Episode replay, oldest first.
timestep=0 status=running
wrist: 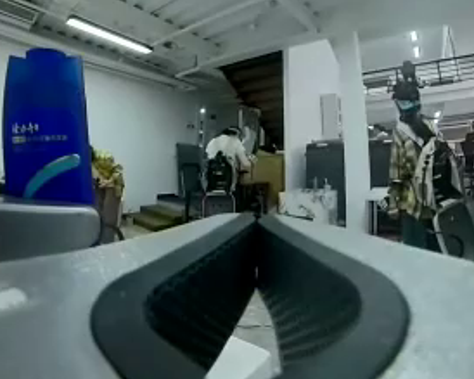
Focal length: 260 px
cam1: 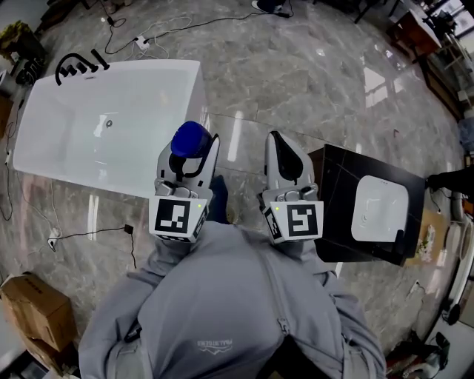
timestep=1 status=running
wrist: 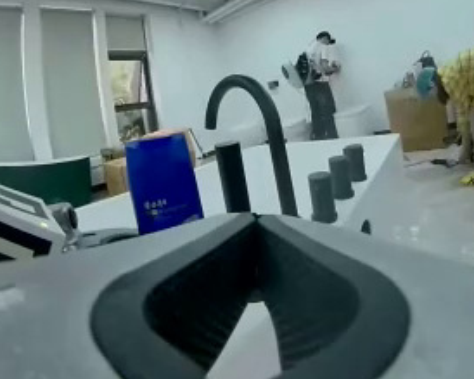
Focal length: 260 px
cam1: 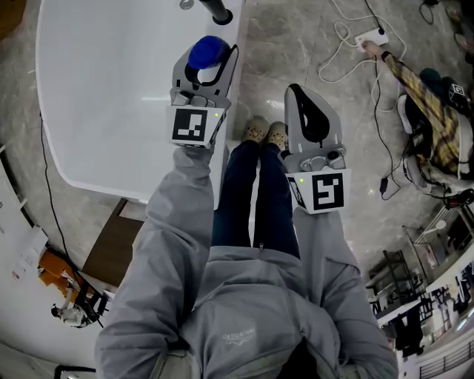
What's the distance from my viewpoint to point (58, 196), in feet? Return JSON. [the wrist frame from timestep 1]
{"result_ft": 8.6}
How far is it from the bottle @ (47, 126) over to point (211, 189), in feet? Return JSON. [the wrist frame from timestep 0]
{"result_ft": 7.8}
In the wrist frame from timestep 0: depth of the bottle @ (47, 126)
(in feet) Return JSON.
{"result_ft": 0.5}
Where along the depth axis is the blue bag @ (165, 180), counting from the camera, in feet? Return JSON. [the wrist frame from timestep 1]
{"result_ft": 0.7}
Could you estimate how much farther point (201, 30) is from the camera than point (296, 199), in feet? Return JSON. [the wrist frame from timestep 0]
{"result_ft": 1.9}
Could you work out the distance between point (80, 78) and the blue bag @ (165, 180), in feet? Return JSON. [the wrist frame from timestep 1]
{"result_ft": 12.7}
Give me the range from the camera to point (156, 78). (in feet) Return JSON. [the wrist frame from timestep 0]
{"result_ft": 13.7}
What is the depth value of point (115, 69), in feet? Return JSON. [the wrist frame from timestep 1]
{"result_ft": 11.7}
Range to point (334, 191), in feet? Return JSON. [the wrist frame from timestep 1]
{"result_ft": 1.8}
